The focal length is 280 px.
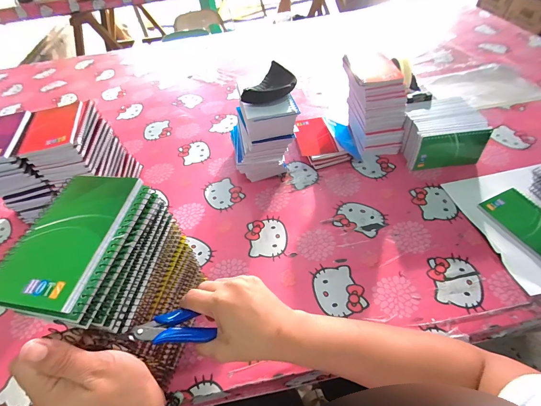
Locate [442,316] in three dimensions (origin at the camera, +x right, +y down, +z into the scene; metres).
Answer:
(0.249, 0.164, 0.399)

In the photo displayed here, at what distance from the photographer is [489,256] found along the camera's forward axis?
447mm

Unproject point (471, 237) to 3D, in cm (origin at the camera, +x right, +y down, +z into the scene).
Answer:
(33.9, 5.9, 46.5)

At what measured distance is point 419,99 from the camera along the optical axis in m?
0.58

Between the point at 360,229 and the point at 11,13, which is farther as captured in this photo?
the point at 11,13

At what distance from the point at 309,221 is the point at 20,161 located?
50.0 centimetres

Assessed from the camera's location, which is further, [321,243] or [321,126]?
[321,126]

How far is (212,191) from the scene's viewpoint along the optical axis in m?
0.58

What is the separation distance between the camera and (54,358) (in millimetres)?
197

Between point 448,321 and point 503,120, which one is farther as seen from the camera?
point 503,120

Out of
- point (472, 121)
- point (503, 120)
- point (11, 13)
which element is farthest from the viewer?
point (11, 13)

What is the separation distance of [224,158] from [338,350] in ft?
1.57

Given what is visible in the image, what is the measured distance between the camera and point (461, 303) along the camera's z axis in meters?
0.41

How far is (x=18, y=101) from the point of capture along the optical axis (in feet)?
2.96

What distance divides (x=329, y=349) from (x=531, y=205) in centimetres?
48.0

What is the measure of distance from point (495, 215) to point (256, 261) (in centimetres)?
43.8

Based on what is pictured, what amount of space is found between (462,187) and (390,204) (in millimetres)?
131

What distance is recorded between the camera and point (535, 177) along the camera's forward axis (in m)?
0.54

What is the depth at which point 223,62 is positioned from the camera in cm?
100.1

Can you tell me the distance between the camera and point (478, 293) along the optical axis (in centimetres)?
41.1

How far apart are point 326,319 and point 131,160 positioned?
0.54 m

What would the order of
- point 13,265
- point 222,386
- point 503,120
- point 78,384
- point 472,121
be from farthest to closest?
point 503,120 → point 472,121 → point 222,386 → point 13,265 → point 78,384

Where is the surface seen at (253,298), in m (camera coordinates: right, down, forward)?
(-0.017, 0.095, 0.275)
